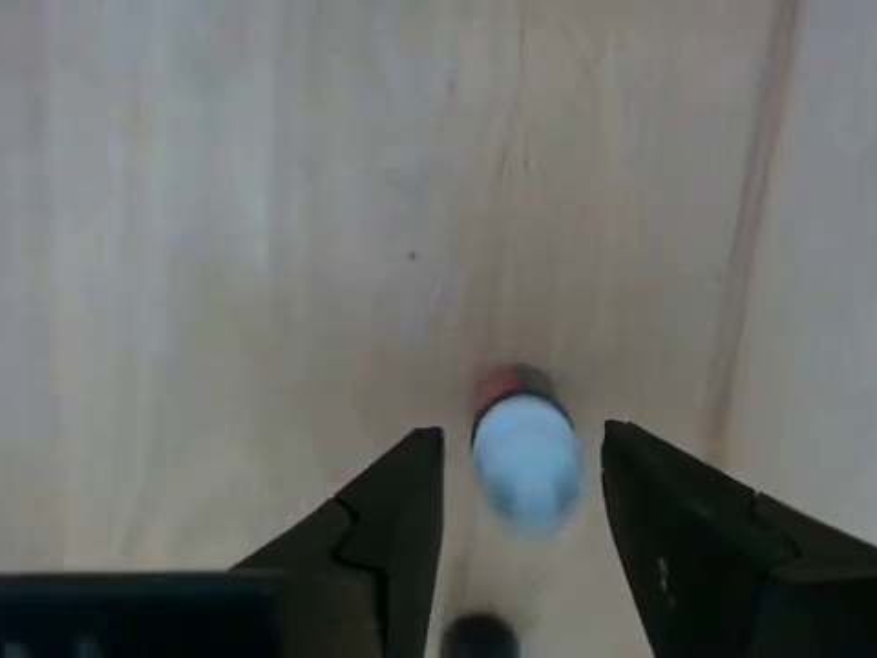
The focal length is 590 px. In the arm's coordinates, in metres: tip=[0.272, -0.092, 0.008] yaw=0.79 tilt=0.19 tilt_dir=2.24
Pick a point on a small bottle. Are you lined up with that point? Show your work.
Small bottle: at (523, 459)
Going straight down, the gripper lands at: (518, 438)
Gap right in the image ≈ -0.001 m
Gap up in the image ≈ 0.001 m
Image right, in the arm's axes = (cos(yaw), sin(yaw)) = (cos(0.79), sin(0.79)) = (0.704, 0.710)
Image up, in the arm's axes = (-sin(yaw), cos(yaw)) = (-0.710, 0.704)
Move = gap right × image right + gap up × image up = -0.001 × (0.704, 0.710) + 0.001 × (-0.710, 0.704) = (-0.001, 0.000) m
Target = tip + move = (0.272, -0.092) + (-0.001, 0.000) = (0.271, -0.092) m
Length of the move = √((-0.001)² + 0.000²) = 0.001 m
Lined up (within 0.02 m)? 0.001 < 0.02, so yes
